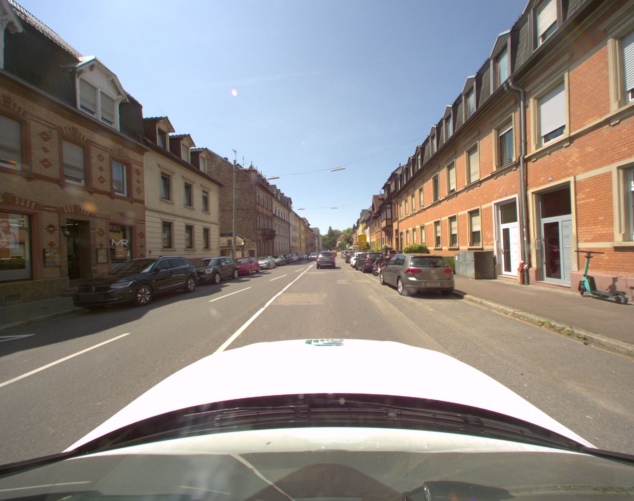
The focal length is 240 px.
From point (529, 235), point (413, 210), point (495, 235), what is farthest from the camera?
point (413, 210)

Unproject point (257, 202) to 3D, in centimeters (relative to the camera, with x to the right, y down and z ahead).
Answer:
(-934, -677, 3479)

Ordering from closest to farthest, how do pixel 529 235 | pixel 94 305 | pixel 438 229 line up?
pixel 94 305 < pixel 529 235 < pixel 438 229

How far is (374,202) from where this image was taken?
137 feet

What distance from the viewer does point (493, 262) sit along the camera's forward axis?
10.7 m

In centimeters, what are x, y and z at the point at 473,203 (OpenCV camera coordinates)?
(793, -234, 1236)

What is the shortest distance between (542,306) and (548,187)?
4426 millimetres

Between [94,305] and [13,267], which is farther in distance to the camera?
[13,267]

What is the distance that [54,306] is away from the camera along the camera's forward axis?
834 cm

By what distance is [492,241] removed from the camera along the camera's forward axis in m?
11.0

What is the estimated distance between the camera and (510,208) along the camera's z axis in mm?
10501

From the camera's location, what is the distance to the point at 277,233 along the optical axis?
45157mm

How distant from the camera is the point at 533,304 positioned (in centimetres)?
606

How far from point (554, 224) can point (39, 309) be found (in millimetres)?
17925

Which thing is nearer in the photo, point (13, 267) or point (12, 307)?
point (12, 307)

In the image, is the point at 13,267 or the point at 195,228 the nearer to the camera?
the point at 13,267

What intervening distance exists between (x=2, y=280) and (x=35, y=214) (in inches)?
98.3

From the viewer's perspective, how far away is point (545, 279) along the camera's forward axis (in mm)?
8355

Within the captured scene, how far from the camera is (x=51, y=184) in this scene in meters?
9.46

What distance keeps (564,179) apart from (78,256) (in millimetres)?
19215

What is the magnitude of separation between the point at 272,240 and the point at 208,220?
18301mm

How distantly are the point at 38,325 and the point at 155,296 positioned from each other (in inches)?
108

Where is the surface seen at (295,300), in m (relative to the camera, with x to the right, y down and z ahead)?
(-0.85, 1.68, 7.87)
